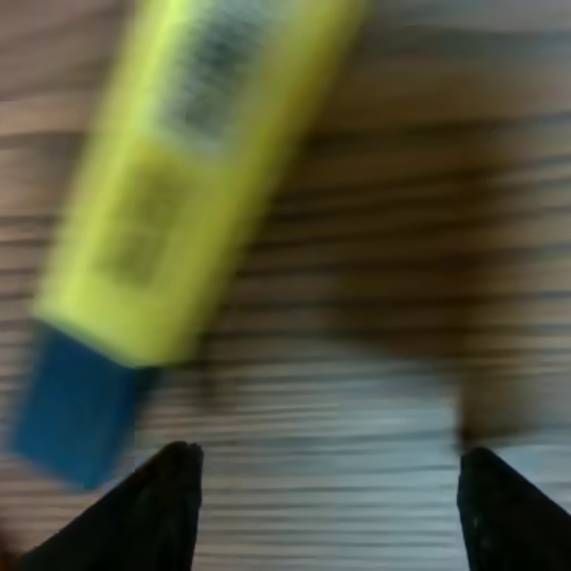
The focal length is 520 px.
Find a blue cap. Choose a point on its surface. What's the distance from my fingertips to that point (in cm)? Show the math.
Where the fingertips would meet: pixel (332, 471), depth ≈ 9.5 cm
Blue cap: pixel (81, 410), depth ≈ 9.4 cm
Ahead = object depth − fingertip depth = 9.4 − 9.5 = -0.1 cm
Right of the fingertips ≈ -4.6 cm
Down from the fingertips ≈ -1.1 cm
Distance = √(ahead² + right² + down²) = √((-0.1)² + (-4.6)² + (-1.1)²) = 4.7 cm
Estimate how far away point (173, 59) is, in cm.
7.5
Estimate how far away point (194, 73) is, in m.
0.07
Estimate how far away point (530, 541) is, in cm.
6.2
